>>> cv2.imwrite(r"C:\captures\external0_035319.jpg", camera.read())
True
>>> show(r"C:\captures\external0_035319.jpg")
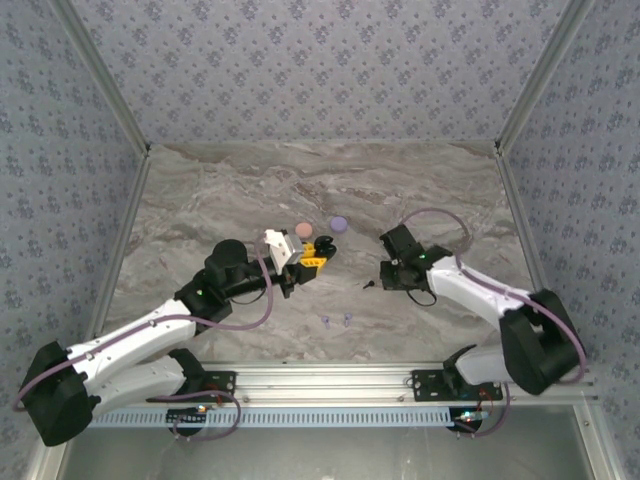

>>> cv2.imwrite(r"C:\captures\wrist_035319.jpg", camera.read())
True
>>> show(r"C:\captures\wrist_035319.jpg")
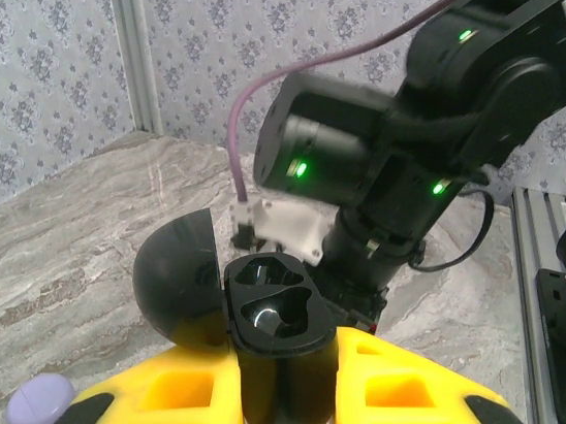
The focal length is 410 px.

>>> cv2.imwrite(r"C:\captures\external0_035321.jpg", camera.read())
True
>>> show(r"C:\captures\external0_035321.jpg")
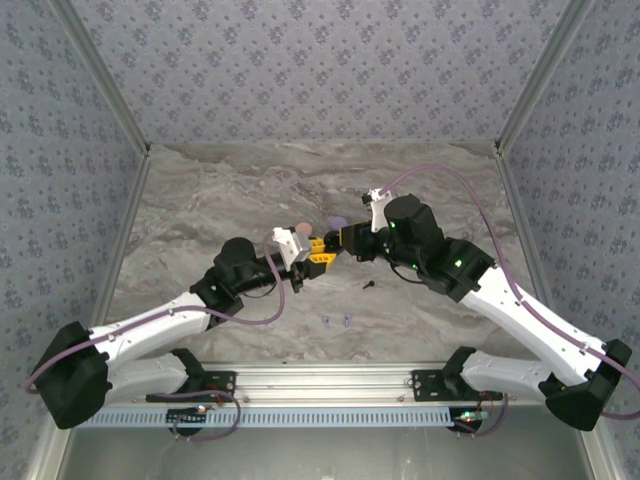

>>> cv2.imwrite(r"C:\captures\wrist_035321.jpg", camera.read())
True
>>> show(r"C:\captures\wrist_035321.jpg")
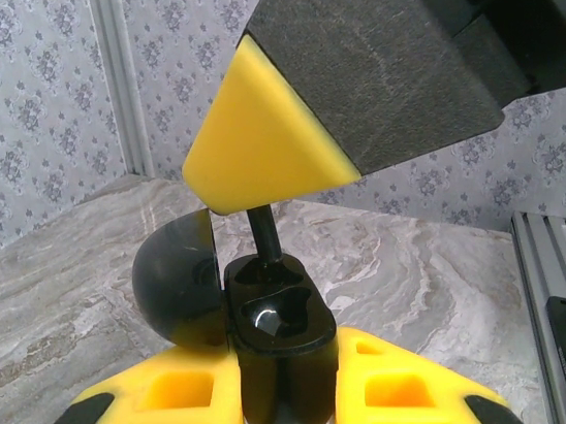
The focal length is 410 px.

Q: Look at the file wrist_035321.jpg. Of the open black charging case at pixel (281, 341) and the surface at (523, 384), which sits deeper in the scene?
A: the surface at (523, 384)
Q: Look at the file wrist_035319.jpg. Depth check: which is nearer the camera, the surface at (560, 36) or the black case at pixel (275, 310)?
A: the black case at pixel (275, 310)
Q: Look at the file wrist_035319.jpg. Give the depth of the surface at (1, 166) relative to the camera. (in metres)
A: approximately 0.615 m
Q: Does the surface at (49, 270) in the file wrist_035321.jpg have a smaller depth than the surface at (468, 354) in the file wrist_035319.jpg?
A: no
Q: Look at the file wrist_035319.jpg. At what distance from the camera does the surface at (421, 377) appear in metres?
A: approximately 0.068 m
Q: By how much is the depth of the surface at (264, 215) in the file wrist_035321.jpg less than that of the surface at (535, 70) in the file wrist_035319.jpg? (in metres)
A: 0.086 m
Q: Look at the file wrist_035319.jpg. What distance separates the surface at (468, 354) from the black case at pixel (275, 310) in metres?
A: approximately 0.378 m
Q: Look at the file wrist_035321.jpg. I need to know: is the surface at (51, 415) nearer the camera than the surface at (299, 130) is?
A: no
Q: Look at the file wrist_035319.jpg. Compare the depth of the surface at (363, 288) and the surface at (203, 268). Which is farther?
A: the surface at (363, 288)
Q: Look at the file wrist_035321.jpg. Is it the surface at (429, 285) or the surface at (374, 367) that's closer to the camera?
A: the surface at (374, 367)
